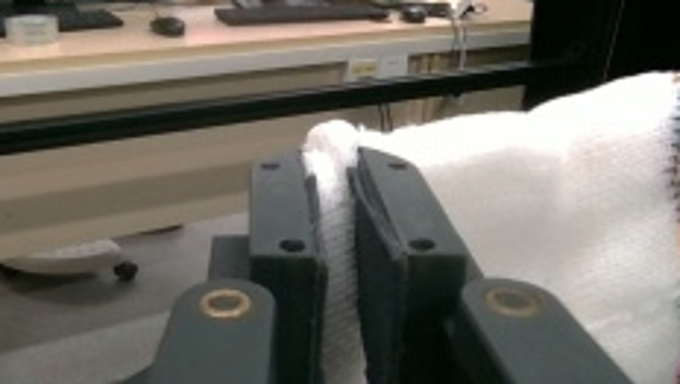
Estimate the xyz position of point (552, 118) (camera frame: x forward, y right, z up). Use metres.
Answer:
(0.143, 0.045, 0.016)

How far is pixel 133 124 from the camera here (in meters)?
0.920

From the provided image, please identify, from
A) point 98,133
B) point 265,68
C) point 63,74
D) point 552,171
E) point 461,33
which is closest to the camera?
point 552,171

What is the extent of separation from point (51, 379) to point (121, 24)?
2.693 feet

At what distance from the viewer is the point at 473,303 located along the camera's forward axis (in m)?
0.072

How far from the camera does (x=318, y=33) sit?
1.441 metres

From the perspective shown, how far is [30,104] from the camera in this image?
1115 mm

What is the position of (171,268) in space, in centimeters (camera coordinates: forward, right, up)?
(182.3, -49.4, -22.2)

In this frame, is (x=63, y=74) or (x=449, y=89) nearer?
(x=63, y=74)

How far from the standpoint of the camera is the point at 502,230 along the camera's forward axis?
0.130 meters

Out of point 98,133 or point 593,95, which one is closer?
point 593,95

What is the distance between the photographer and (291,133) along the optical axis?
1495mm

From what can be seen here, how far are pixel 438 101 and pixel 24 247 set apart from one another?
3.388 feet

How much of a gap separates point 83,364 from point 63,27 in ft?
2.530

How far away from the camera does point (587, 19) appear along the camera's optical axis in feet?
4.527

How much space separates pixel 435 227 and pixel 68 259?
1.731 m

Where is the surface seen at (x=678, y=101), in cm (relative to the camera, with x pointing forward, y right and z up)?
(14.7, 7.3, 2.0)

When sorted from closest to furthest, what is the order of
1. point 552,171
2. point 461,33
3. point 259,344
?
point 259,344 → point 552,171 → point 461,33

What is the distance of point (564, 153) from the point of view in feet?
0.449

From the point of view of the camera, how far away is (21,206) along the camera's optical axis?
1.220 metres

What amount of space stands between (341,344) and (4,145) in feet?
2.867
